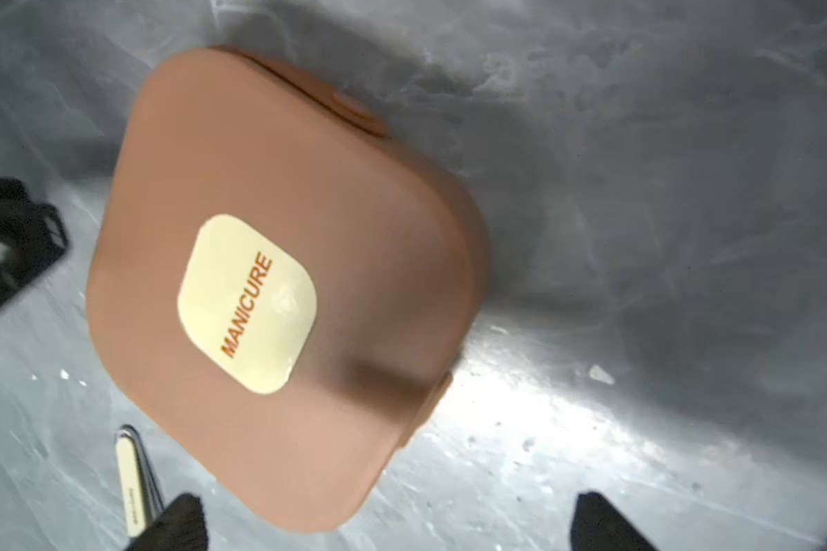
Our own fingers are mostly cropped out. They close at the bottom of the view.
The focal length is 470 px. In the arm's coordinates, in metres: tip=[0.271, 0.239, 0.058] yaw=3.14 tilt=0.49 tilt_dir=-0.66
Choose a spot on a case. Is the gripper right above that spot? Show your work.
Case: pixel (285, 280)
Where the gripper would land: (409, 450)
Error right in the image ≈ -0.029 m
Error up in the image ≈ 0.042 m
Image right, in the arm's axes = (cos(yaw), sin(yaw)) = (cos(3.14), sin(3.14)) = (-1.000, 0.002)
Image up, in the arm's axes = (-sin(yaw), cos(yaw)) = (-0.002, -1.000)
Move = error right · image right + error up · image up = -0.029 · (-1.000, 0.002) + 0.042 · (-0.002, -1.000) = (0.029, -0.042) m
Target = tip + move = (0.271, 0.239) + (0.029, -0.042) = (0.300, 0.197) m
Distance to move = √(0.029² + (-0.042)²) = 0.051 m
Lined up (within 0.02 m)? 0.051 ≥ 0.02, so no
